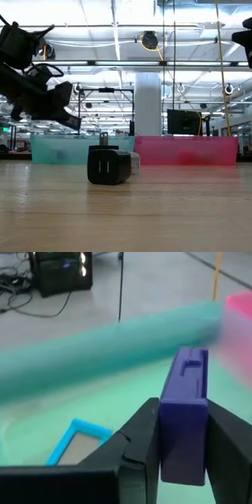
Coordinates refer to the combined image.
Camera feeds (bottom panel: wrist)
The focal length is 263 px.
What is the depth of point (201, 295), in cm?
260.5
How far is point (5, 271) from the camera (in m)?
2.66
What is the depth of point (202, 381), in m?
0.10
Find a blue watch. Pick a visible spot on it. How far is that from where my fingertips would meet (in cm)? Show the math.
Where the fingertips would meet: pixel (177, 407), depth ≈ 11.0 cm
Blue watch: pixel (183, 411), depth ≈ 8.4 cm
Forward = object depth - fingertip depth = 8.4 - 11.0 = -2.6 cm
Right of the fingertips ≈ 0.0 cm
Down from the fingertips ≈ -0.3 cm
Straight-line distance = √(forward² + right² + down²) = √((-2.6)² + 0.0² + (-0.3)²) = 2.6 cm
